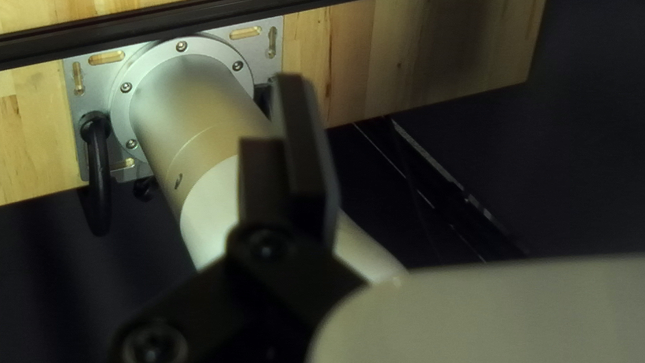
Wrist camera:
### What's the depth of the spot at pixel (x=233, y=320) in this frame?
99mm

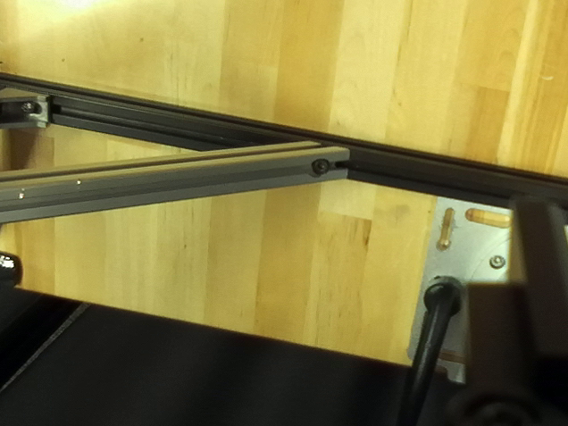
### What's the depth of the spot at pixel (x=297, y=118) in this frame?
600mm

